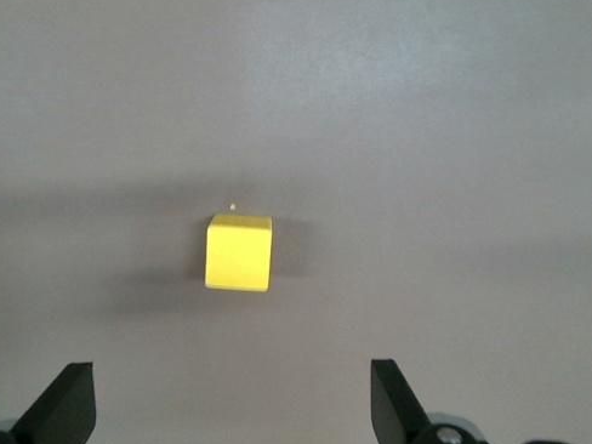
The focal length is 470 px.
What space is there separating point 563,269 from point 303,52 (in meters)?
0.291

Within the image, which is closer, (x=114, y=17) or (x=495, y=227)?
(x=114, y=17)

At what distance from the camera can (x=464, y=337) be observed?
0.432 metres

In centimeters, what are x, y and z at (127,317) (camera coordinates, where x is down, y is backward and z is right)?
(8.5, -41.3, -15.0)

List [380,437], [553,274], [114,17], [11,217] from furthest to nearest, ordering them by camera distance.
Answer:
[553,274], [11,217], [114,17], [380,437]

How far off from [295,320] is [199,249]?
10.6 centimetres

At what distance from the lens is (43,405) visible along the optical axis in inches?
4.71

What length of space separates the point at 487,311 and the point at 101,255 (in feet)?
1.122

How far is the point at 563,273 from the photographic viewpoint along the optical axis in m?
0.424

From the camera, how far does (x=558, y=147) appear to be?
40.0cm

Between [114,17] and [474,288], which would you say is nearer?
[114,17]

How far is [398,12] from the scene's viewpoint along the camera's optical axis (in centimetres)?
37.1

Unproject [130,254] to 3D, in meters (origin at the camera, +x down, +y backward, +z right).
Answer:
(0.028, -0.401, -0.145)

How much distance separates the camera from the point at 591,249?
1.379 feet

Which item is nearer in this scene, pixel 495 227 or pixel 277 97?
pixel 277 97

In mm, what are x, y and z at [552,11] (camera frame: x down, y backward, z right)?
(-168, -376, 203)

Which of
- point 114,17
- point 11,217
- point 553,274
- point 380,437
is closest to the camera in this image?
point 380,437

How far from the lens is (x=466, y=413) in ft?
1.470

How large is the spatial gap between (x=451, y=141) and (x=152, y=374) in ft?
1.092

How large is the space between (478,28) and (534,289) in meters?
0.227

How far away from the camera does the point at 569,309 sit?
16.98 inches

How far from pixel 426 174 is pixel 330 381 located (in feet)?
0.668

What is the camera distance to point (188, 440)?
0.441m
